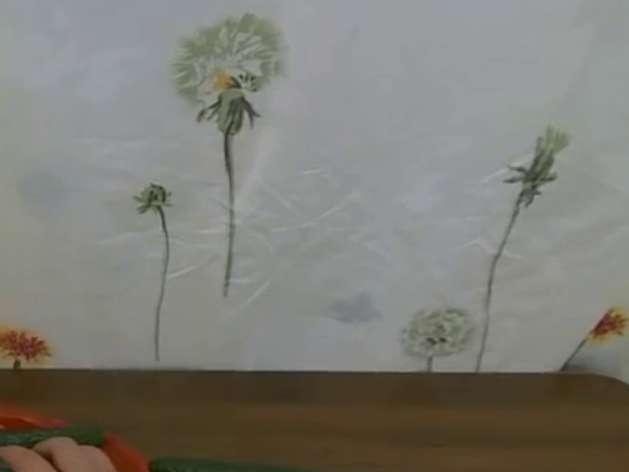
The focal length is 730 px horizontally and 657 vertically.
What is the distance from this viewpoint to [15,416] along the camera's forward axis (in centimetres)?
62.9

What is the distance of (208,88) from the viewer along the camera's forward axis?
601 millimetres

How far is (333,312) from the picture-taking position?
2.513ft

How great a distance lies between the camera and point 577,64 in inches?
26.69

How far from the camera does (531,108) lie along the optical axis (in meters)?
0.69

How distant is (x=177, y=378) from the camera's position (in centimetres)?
77.2

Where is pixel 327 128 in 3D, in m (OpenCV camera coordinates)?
(0.007, -0.096, 0.641)

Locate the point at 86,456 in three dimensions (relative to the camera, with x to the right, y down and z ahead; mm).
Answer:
(-159, 179, 509)

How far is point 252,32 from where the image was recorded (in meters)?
0.58

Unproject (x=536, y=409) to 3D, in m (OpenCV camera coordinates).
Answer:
(0.213, 0.198, 0.851)

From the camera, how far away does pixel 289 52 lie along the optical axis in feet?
1.96

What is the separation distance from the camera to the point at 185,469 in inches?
23.99
